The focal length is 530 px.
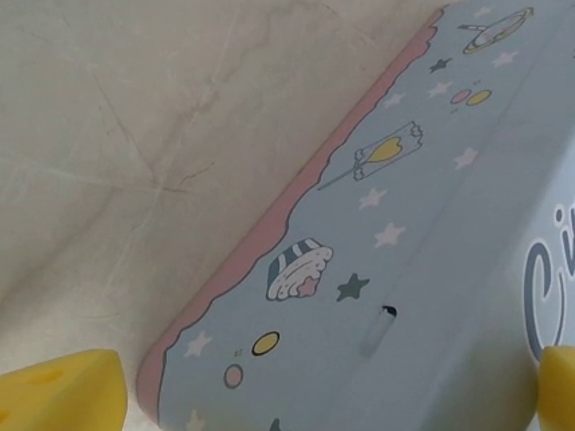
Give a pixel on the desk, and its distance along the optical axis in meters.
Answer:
(63, 57), 0.112 meters

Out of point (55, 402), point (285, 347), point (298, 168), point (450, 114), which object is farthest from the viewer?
point (298, 168)

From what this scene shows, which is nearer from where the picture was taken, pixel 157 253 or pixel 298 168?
pixel 157 253

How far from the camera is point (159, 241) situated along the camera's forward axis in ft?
0.420

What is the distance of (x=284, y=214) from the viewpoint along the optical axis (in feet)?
0.450

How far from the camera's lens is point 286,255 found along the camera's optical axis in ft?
0.398

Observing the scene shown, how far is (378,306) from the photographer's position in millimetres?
92

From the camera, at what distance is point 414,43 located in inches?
6.68

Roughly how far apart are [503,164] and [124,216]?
83 mm

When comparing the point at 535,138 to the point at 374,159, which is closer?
the point at 535,138

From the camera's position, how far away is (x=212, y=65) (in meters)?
0.132

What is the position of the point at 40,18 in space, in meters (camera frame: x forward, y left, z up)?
(0.108, 0.051, 0.041)

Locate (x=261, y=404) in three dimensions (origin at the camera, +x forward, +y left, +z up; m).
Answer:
(0.093, 0.004, -0.032)

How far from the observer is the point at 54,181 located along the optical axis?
0.113m

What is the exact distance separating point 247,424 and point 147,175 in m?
0.061

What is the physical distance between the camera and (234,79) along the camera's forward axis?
0.136m

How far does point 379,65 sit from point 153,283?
98 mm
